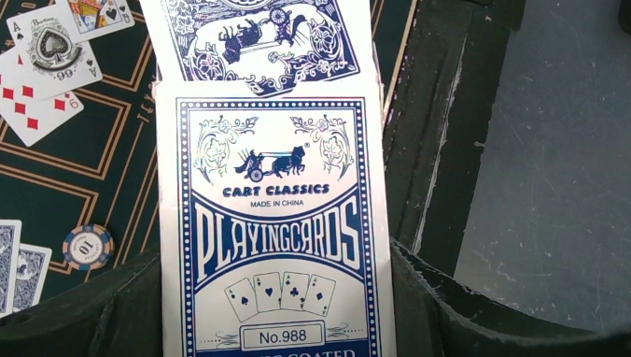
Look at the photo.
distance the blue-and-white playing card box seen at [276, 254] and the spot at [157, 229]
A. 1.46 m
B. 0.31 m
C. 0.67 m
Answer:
B.
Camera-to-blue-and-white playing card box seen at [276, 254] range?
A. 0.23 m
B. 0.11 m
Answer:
B.
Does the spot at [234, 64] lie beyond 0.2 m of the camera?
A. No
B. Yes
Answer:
A.
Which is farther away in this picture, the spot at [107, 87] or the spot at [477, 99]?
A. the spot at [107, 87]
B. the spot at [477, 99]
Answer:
B.
